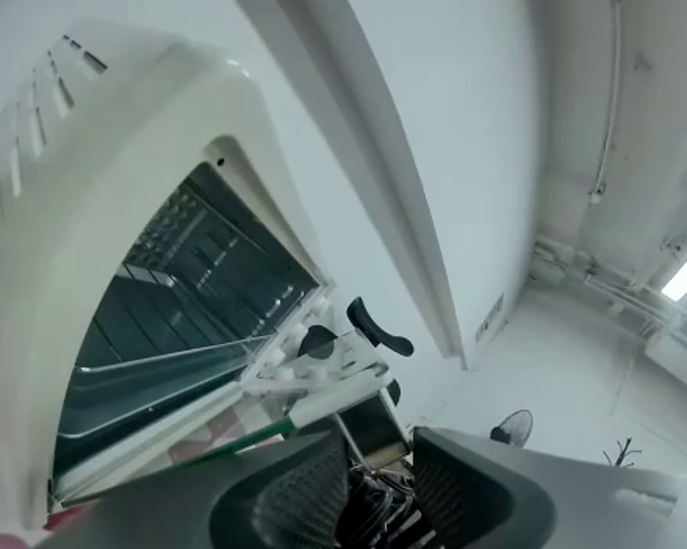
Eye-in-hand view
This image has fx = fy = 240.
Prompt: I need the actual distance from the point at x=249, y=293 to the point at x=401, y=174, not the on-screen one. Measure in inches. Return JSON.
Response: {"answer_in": 26}

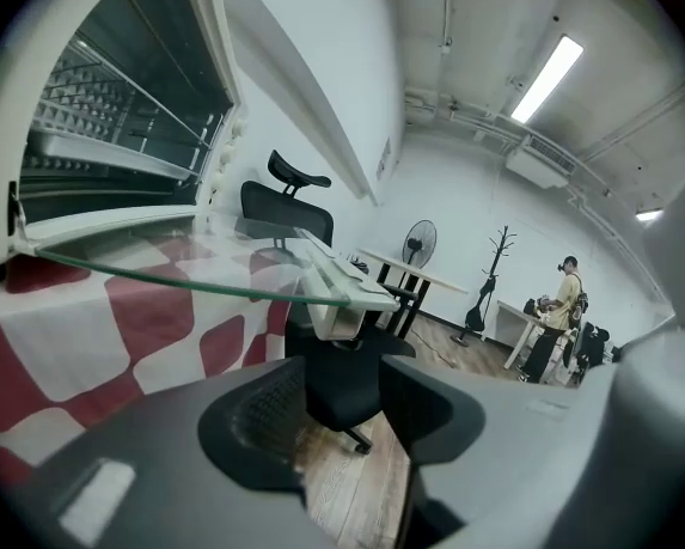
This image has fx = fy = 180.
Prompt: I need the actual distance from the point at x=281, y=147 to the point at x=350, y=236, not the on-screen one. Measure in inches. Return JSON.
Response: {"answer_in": 70}

